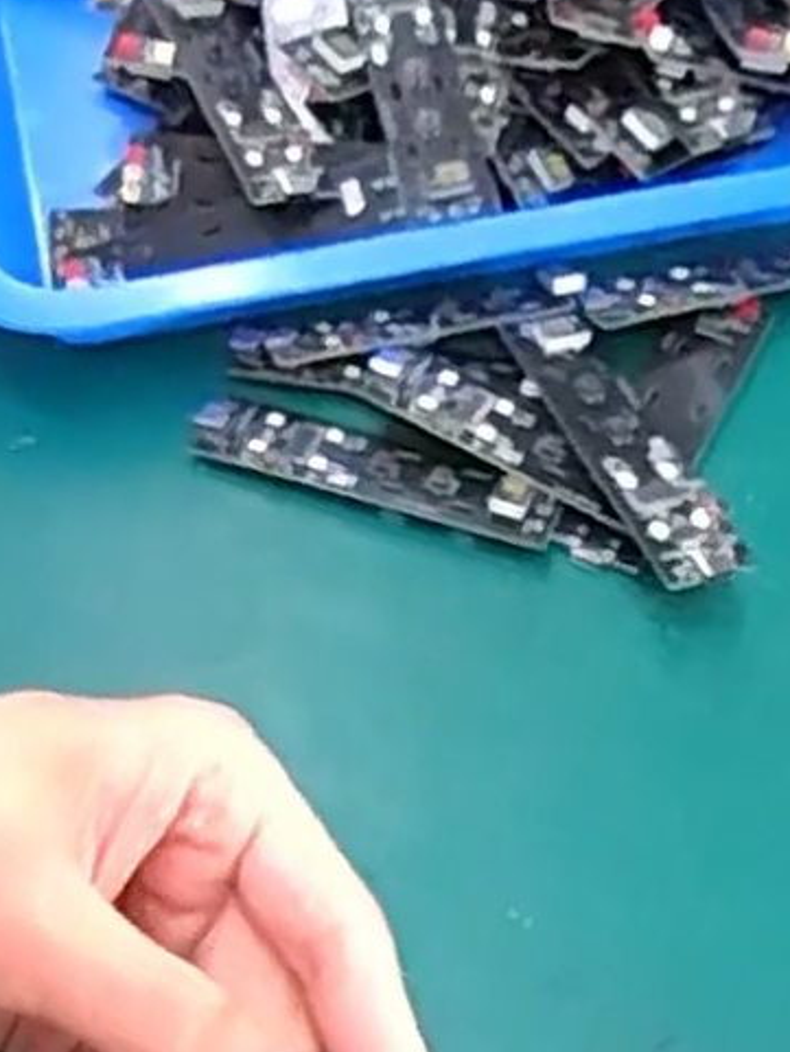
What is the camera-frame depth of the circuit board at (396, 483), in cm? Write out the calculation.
Opposite edges: (195, 418), (558, 520)
Real size across the line of sight ~ 9.2 cm
Size in the image = sqrt((558 - 195)**2 + (520 - 418)**2) = 377 px
Focal length ~ 1590 px
Distance from the camera = focal length * real size / size in the image = 1590 * 9.2 / 377 = 38.8 cm
